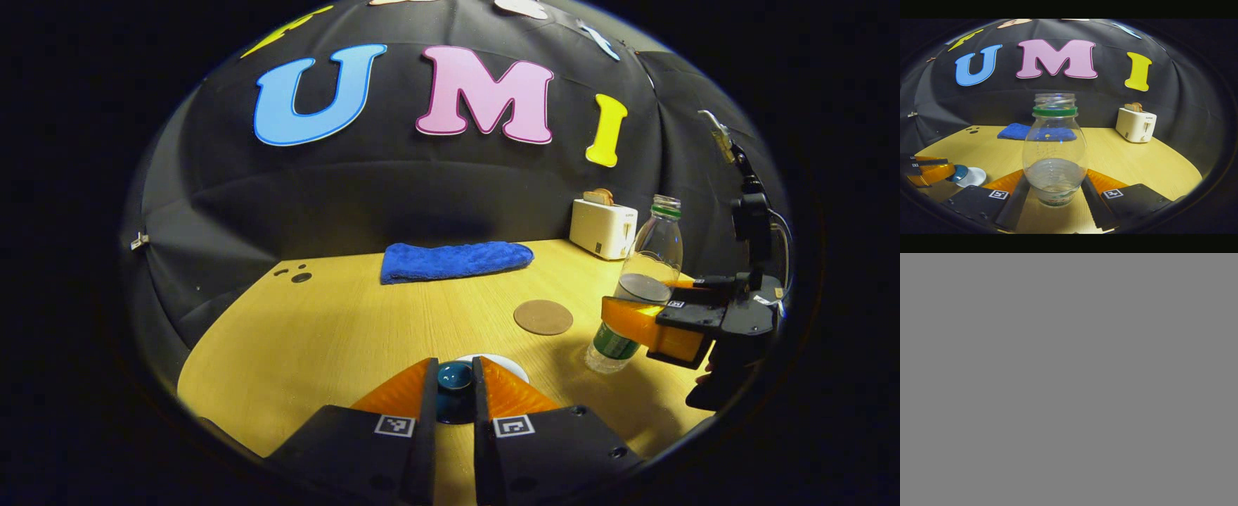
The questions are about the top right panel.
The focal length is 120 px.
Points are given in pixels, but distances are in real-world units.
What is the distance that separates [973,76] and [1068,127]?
0.615 metres

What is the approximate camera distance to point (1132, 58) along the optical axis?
16.23 inches

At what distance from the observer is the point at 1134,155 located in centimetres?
33.0

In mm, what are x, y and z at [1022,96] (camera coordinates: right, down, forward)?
(-215, -164, 481)

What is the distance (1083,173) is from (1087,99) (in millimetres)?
467

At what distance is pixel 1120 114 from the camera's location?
526 mm

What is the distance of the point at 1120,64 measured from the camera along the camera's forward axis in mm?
432

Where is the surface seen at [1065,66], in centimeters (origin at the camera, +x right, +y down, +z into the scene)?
(-0.8, -29.8, 43.0)

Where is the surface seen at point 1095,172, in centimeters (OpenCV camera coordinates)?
(3.5, 6.5, 12.7)

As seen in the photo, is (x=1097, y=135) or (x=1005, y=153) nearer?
(x=1005, y=153)

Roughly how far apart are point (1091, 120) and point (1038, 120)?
51.5cm

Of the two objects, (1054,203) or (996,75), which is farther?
(996,75)

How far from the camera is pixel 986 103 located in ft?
1.548

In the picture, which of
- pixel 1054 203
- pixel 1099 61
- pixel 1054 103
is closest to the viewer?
pixel 1054 103

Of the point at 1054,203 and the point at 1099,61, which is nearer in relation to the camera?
the point at 1054,203

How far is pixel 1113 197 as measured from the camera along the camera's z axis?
0.213 ft

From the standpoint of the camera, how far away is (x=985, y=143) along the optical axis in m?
0.362

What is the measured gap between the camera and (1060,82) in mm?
467

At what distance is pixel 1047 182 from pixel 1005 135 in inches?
17.07

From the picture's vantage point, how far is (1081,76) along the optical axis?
1.500 ft

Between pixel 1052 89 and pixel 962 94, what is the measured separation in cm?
51.6

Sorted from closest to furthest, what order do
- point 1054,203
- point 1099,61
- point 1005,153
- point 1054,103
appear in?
1. point 1054,103
2. point 1054,203
3. point 1005,153
4. point 1099,61

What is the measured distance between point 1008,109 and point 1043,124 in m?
0.517
